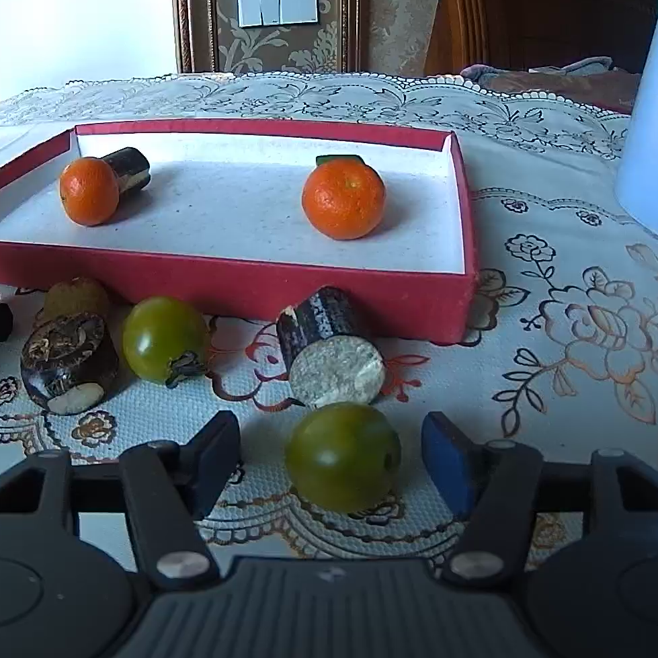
[request] need width of the green fruit at x=343, y=454
1) 10.3cm 2) 18.1cm 3) 3.3cm 4) 5.8cm
[reply] 3
[request] What's the range from the camera to the wooden bed headboard?
1) 17.2cm 2) 32.0cm 3) 59.4cm 4) 110.3cm
[reply] 4
[request] What distance separates the green fruit at x=343, y=454 from the camera?
1) 13.3cm 2) 25.5cm
[reply] 1
